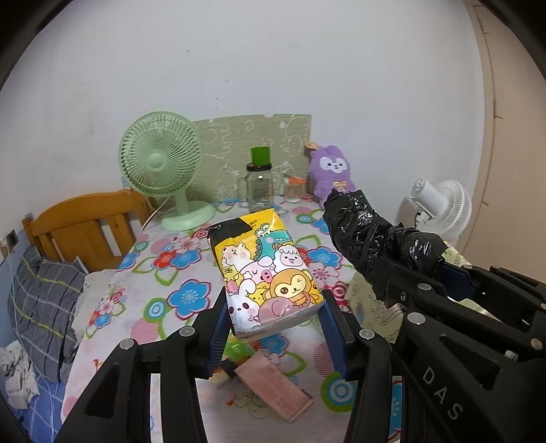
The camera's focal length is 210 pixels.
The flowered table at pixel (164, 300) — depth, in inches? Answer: 12.9 in
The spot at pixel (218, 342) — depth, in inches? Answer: 3.2 in
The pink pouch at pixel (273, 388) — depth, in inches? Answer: 7.6 in
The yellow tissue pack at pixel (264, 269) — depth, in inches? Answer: 4.4 in
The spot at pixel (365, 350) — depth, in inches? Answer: 2.6 in
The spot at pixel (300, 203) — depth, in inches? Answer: 26.0 in
